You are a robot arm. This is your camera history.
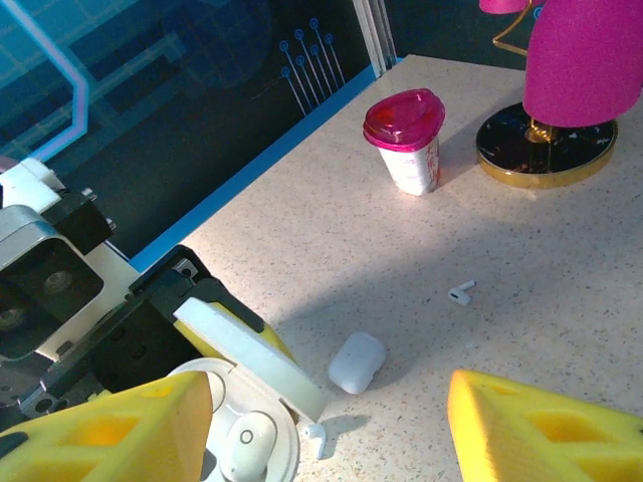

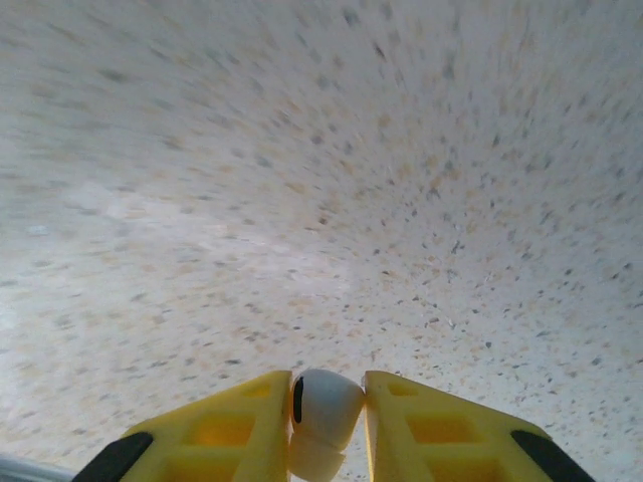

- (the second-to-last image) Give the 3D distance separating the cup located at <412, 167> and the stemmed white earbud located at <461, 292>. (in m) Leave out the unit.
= 0.165
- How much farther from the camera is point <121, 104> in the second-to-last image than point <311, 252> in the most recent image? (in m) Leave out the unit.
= 0.442
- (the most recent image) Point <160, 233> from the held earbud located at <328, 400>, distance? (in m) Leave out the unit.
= 0.087
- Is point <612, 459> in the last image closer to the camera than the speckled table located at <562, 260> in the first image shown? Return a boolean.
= true
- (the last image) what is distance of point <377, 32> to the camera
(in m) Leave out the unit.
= 0.109
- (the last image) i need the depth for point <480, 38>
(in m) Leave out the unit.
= 0.110
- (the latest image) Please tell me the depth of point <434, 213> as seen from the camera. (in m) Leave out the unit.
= 0.132
